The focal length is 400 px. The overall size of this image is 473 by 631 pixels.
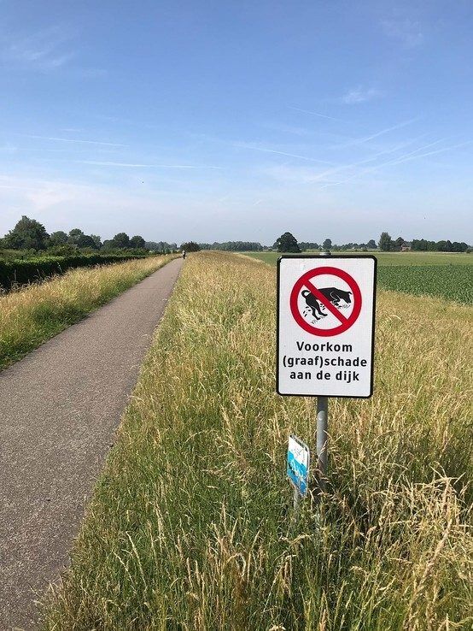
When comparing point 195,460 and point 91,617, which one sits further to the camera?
point 195,460

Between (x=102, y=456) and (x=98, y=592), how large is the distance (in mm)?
1994

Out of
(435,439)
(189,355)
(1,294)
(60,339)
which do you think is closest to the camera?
(435,439)

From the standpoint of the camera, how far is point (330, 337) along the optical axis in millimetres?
1899

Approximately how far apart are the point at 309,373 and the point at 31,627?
1936 mm

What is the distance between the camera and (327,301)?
188cm

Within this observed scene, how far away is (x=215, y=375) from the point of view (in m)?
4.14

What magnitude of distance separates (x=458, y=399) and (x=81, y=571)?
3024 mm

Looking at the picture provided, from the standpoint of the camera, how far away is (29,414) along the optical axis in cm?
481

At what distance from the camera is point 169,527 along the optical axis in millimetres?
2117

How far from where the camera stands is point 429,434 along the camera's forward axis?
115 inches

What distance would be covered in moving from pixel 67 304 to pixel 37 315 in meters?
1.62

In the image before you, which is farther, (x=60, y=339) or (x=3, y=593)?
(x=60, y=339)

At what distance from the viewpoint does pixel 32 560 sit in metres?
2.52

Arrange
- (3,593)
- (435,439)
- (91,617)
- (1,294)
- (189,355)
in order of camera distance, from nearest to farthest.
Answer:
(91,617) < (3,593) < (435,439) < (189,355) < (1,294)

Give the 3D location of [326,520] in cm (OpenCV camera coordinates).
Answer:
(46, 105, 208)

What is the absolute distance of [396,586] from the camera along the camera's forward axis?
172cm

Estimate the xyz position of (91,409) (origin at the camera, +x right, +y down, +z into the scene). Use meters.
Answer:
(-1.77, 1.14, 4.94)

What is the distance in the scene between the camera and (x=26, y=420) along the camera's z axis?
4.64 meters

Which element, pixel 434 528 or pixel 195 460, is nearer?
pixel 434 528

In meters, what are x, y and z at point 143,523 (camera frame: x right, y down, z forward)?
(-0.52, 1.16, 2.25)

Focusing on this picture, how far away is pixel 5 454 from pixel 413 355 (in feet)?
14.8

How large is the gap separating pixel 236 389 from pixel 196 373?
77cm
